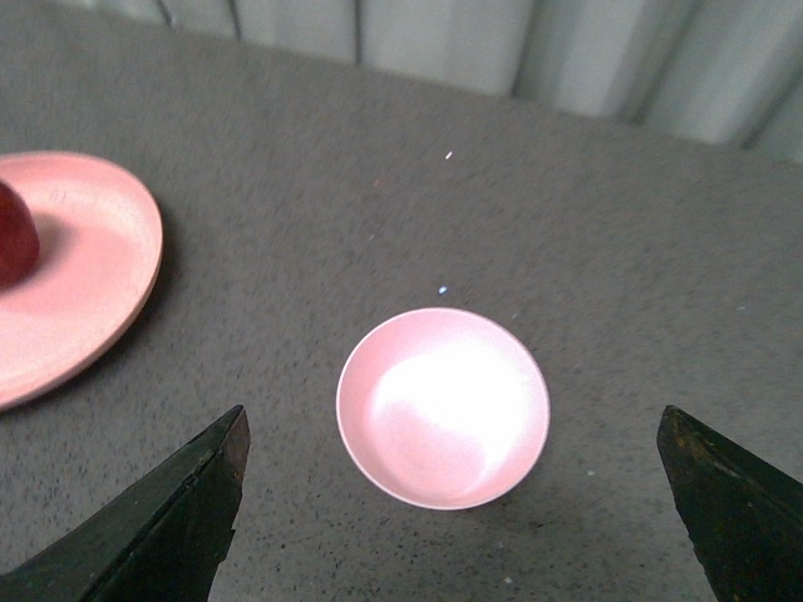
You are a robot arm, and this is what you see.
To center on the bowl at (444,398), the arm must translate right.
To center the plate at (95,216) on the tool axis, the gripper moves 26.0 cm left and 6.9 cm down.
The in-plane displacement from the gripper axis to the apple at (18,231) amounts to 27.7 cm left and 5.8 cm down.
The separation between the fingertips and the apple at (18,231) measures 37.7 cm.
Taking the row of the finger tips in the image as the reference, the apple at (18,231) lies above it.
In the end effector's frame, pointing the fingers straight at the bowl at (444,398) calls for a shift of 2.0 cm right and 14.8 cm down.
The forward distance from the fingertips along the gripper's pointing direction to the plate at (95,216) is 31.2 cm.
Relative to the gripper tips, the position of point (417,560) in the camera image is lower.
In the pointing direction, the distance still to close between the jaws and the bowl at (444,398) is 18.0 cm.
